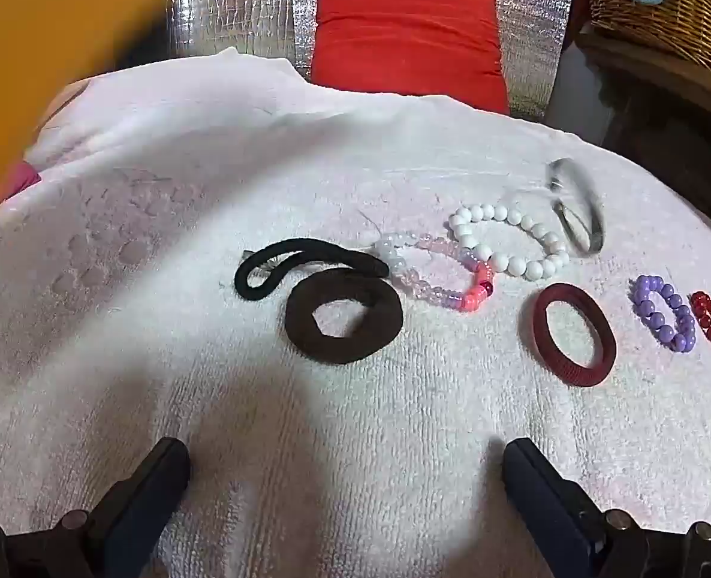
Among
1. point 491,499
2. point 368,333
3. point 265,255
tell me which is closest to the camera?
point 491,499

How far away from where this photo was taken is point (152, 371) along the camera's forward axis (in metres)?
0.119

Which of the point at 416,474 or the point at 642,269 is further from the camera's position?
the point at 642,269

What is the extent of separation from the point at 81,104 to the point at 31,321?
0.449 meters

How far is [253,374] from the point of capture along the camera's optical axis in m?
0.121

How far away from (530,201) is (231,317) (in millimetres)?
210

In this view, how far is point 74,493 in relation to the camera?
0.257 ft

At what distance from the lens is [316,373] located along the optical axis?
0.123 metres

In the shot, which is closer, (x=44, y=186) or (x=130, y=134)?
(x=44, y=186)

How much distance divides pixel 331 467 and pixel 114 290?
0.134 m

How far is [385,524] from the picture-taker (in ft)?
0.277

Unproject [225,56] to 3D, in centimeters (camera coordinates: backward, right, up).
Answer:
(-46.7, -19.5, 37.1)

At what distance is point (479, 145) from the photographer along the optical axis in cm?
33.5

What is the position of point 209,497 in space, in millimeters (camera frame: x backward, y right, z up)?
(-86, -42, -59)

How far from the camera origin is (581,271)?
180 millimetres

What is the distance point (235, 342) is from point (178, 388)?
0.028m

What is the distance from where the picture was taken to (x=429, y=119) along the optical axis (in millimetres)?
400

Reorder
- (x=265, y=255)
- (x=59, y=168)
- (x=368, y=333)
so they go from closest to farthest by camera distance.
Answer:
(x=368, y=333) → (x=265, y=255) → (x=59, y=168)

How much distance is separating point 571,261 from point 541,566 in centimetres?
16.4

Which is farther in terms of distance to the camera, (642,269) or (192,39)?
(192,39)

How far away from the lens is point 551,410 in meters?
0.114

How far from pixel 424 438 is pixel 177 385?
0.086 m

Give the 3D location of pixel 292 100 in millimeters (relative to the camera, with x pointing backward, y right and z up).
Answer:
(-440, -80, 253)
